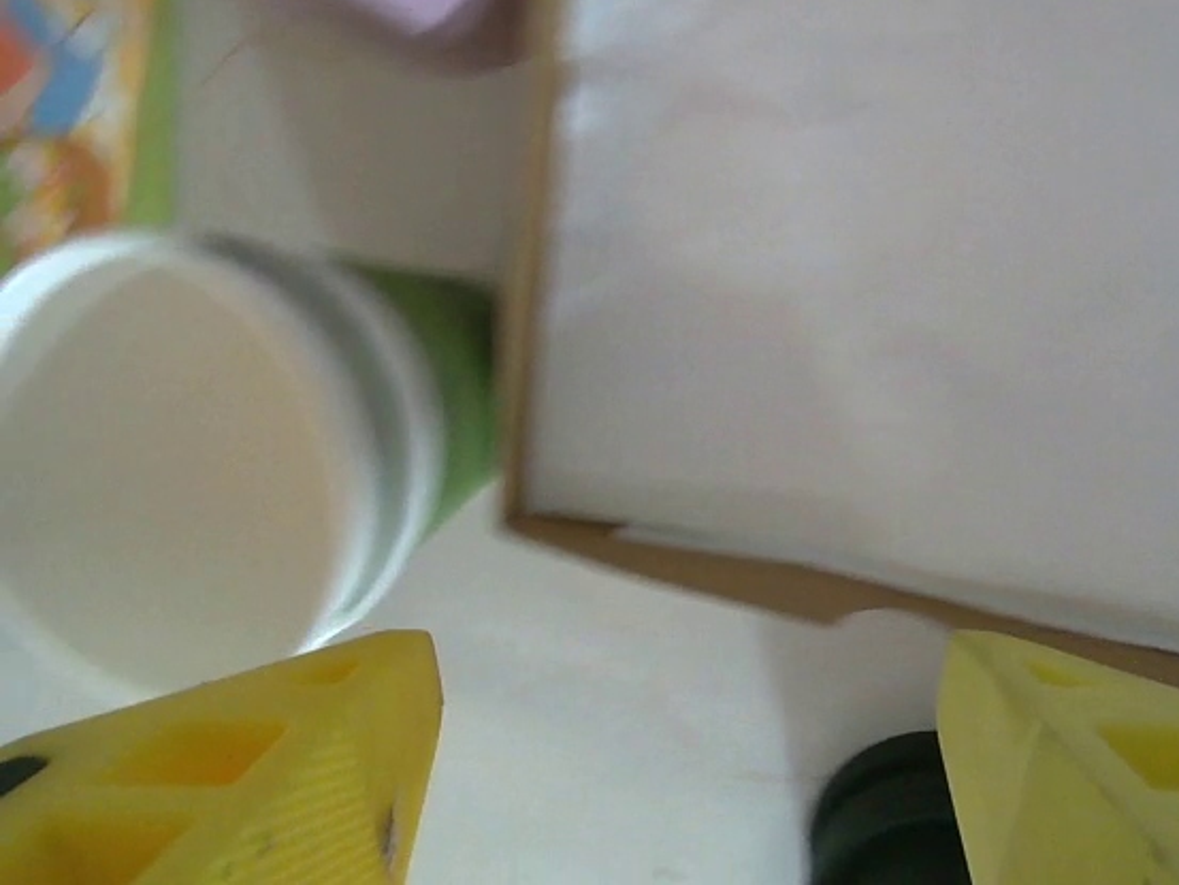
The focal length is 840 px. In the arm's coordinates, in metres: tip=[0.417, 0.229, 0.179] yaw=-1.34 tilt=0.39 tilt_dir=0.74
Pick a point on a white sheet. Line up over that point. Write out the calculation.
White sheet: pixel (960, 282)
Going straight down, the gripper lands at: (786, 443)
Gap right in the image: about 0.041 m
Gap up in the image: about 0.042 m
Image right, in the arm's axes = (cos(yaw), sin(yaw)) = (cos(-1.34), sin(-1.34)) = (0.229, -0.973)
Image up, in the arm's axes = (-sin(yaw), cos(yaw)) = (0.973, 0.229)
Move = gap right * image right + gap up * image up = 0.041 * (0.229, -0.973) + 0.042 * (0.973, 0.229) = (0.050, -0.030) m
Target = tip + move = (0.417, 0.229) + (0.050, -0.030) = (0.467, 0.199) m
Length of the move = sqrt(0.050^2 + (-0.030)^2) = 0.058 m
Lined up before the move (within 0.02 m)? 0.058 >= 0.02, so no
